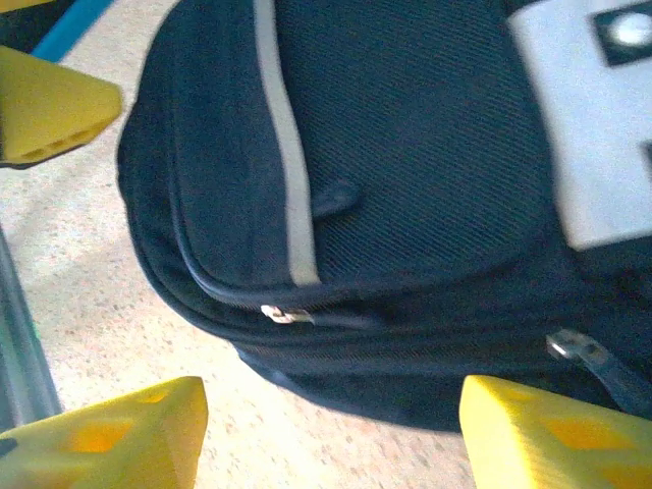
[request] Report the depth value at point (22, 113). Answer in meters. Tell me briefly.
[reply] Along the camera's viewing axis, point (22, 113) is 0.197 m out.
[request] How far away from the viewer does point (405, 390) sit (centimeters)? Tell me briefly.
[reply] Point (405, 390) has a depth from the camera of 17.6 cm.
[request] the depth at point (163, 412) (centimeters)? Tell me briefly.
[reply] The z-distance from the camera to point (163, 412) is 7.3 cm.
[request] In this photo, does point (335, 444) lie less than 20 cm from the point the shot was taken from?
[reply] No
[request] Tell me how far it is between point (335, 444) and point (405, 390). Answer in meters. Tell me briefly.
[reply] The actual distance between point (335, 444) and point (405, 390) is close to 0.090 m.
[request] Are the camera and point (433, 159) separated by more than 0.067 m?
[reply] Yes
